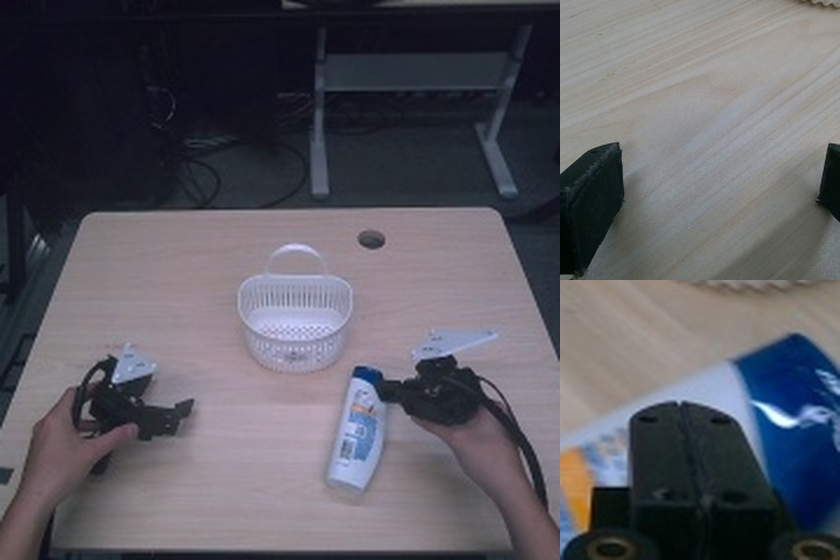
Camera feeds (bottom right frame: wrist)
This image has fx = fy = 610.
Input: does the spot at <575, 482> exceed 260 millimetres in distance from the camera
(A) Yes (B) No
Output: (B) No
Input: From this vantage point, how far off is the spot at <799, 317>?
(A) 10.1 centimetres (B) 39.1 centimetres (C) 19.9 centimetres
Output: (C) 19.9 centimetres
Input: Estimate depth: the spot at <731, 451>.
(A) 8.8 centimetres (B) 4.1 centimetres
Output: (A) 8.8 centimetres
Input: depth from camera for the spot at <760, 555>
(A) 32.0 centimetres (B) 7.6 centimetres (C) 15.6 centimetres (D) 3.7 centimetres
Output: (B) 7.6 centimetres
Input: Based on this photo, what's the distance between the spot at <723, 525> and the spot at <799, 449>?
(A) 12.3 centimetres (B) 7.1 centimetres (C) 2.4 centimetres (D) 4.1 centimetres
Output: (B) 7.1 centimetres
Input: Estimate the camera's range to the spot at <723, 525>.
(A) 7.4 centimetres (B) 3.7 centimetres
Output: (A) 7.4 centimetres
